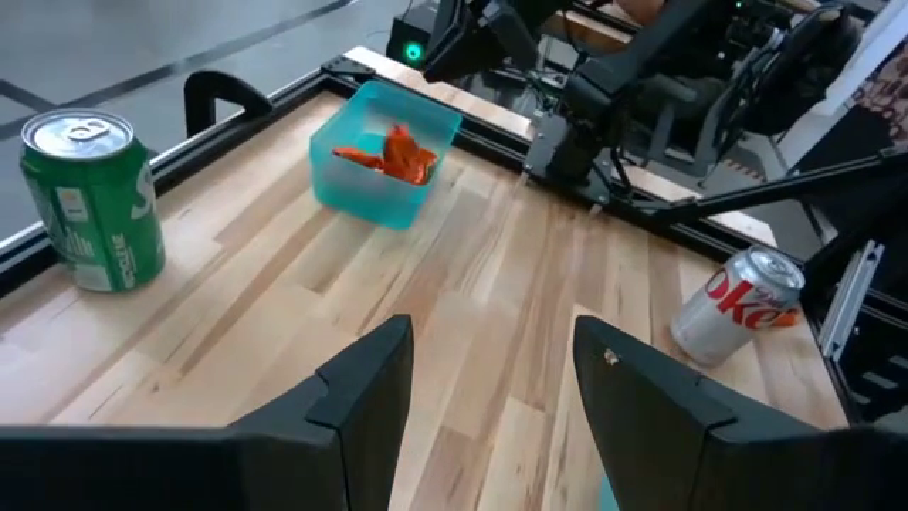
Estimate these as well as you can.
[request] Would a person carrying the silver can seen at (752, 291) over to the green can seen at (87, 171) have to move it toward the right or the left side of the photo?
[reply] left
[request] The silver can seen at (752, 291) is staying where it is; to get the green can seen at (87, 171) there, must it go farther from the camera or closer to it?
[reply] farther
[request] In the image, is the silver can seen at (752, 291) down or up with respect to the green can seen at (87, 171)?
[reply] down
